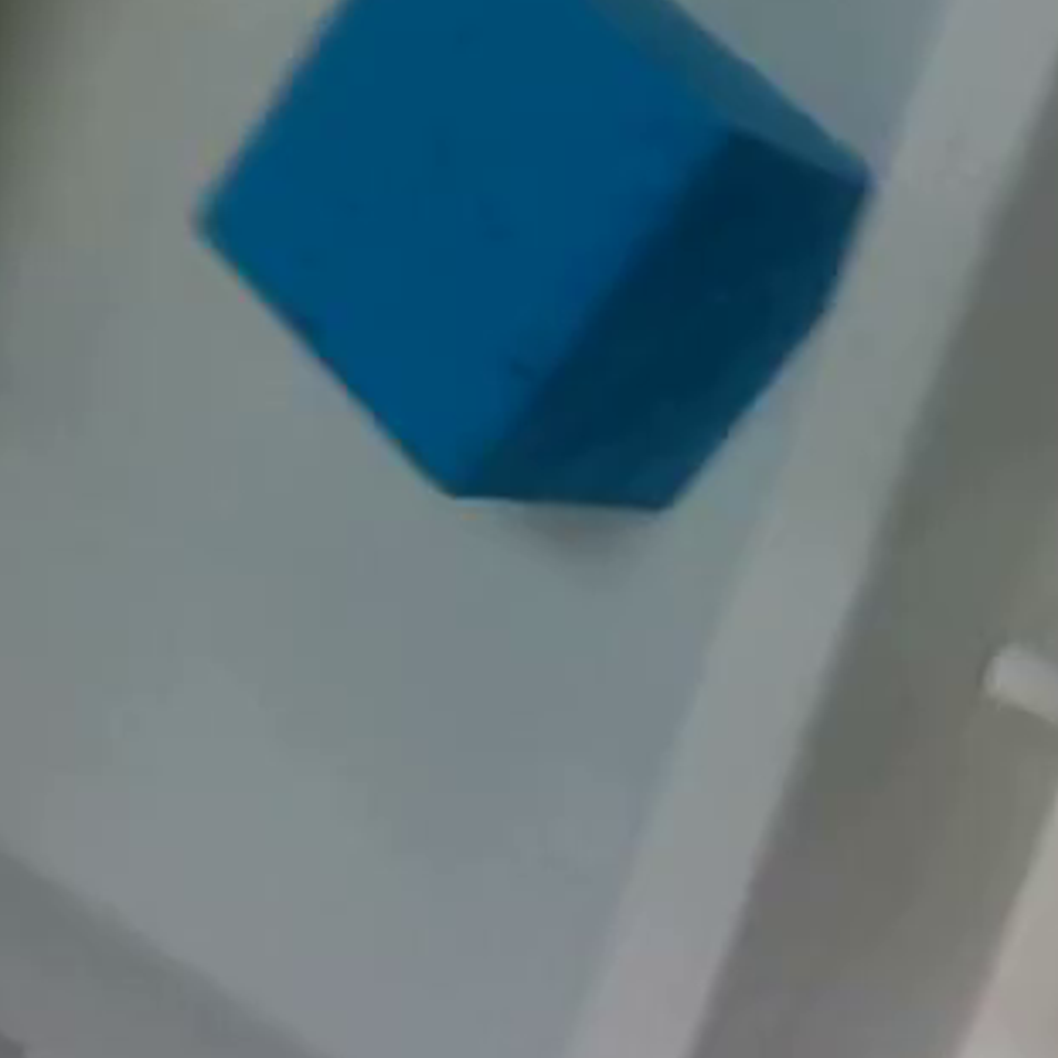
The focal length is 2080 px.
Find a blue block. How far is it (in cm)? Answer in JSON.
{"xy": [539, 216], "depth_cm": 21.2}
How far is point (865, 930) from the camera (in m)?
0.196
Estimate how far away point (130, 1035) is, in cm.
29.7
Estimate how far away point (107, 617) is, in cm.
30.8
